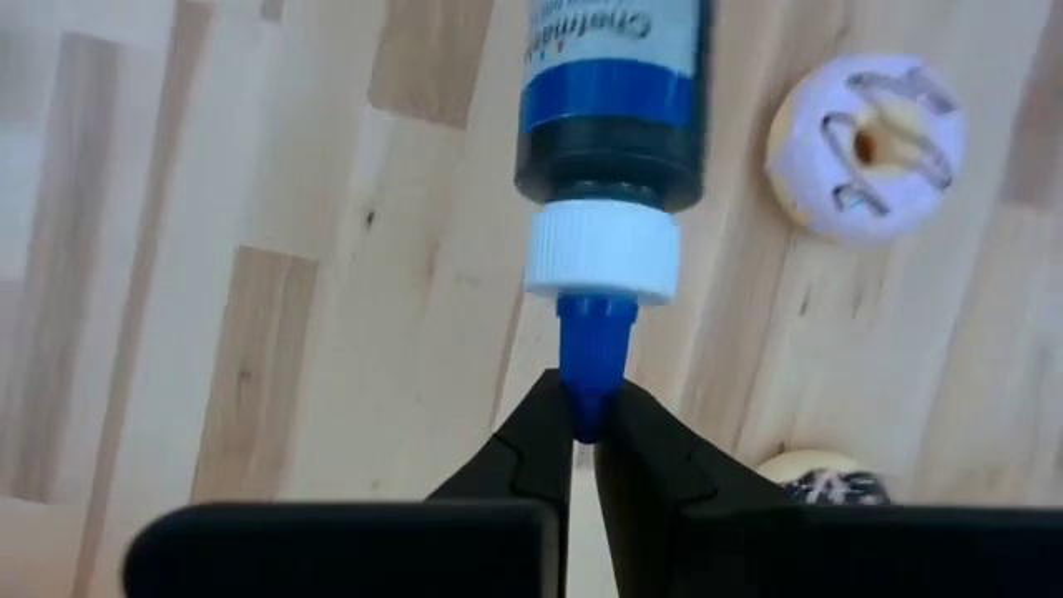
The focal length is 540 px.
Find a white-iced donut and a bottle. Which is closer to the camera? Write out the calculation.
White-iced donut: pixel (869, 127), depth ≈ 23.2 cm
Bottle: pixel (615, 98), depth ≈ 8.5 cm
Compare the depths: 8.5 < 23.2
Closer: bottle
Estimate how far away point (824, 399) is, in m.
0.27
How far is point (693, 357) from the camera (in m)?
0.27
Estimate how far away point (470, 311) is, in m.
0.26
